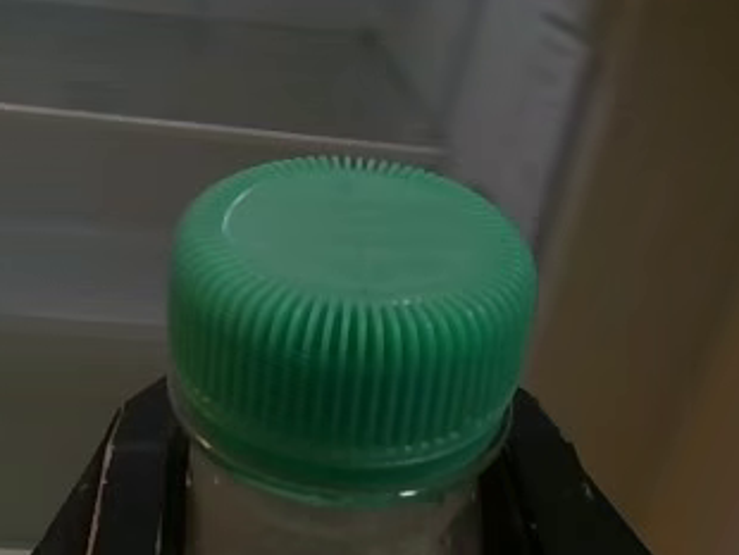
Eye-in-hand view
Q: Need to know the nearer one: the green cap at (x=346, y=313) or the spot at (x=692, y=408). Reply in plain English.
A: The green cap at (x=346, y=313) is closer to the camera.
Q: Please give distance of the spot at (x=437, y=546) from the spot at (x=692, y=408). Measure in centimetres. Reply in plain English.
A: Just about 28.2 cm.
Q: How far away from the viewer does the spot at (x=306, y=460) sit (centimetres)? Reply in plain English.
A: It's about 6.9 cm away.
